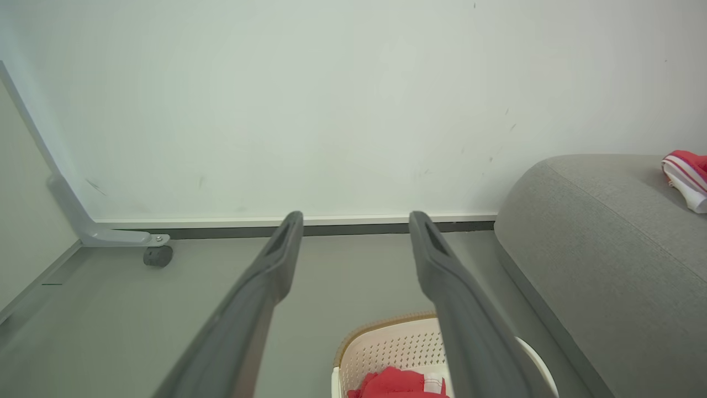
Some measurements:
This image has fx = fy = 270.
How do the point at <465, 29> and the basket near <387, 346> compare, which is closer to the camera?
basket near <387, 346>

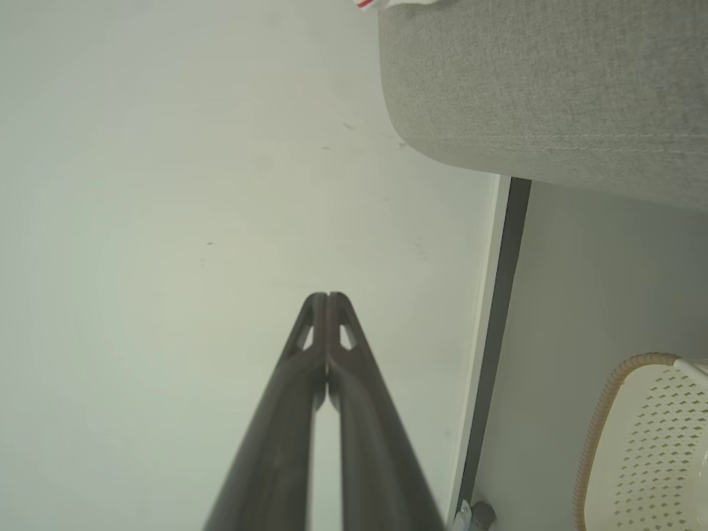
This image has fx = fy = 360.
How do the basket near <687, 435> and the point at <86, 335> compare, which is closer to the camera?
basket near <687, 435>

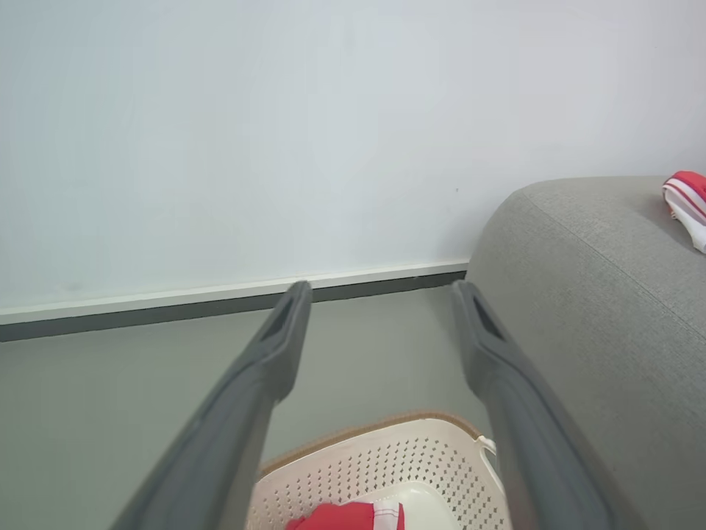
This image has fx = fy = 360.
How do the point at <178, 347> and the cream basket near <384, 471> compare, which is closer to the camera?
cream basket near <384, 471>

